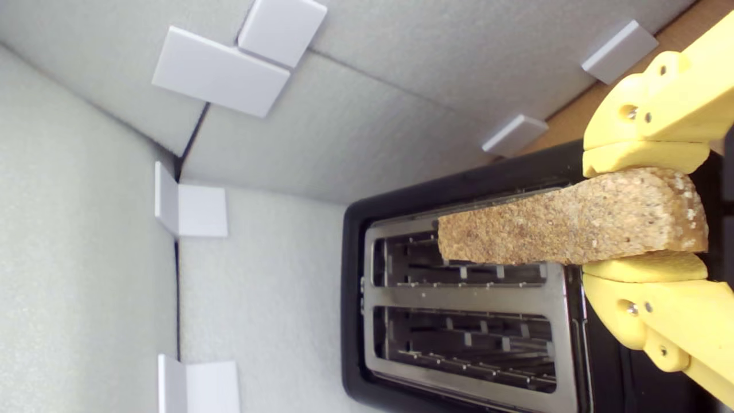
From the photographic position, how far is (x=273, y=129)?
20.46 inches

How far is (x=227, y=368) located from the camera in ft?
1.58

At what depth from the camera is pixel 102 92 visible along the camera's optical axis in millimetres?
425

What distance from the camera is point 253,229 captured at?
0.59 meters

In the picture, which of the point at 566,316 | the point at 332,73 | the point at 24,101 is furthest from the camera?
the point at 332,73

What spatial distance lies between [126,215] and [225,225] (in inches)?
5.83

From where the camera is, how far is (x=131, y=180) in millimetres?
455

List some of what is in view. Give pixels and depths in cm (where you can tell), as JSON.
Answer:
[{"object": "toaster", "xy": [458, 327], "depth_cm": 48.6}, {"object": "bread", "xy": [565, 220]}]

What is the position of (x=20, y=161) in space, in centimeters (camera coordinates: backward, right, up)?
(-33.4, -26.3, 4.3)

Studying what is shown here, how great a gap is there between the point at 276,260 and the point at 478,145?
0.34 m

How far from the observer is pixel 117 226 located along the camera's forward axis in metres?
0.41

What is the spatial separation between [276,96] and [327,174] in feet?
0.57

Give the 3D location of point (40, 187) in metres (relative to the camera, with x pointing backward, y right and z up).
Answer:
(-0.342, -0.252, 0.023)

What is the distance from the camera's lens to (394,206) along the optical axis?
1.536ft

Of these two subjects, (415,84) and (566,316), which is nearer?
(566,316)

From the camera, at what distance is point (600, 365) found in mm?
276
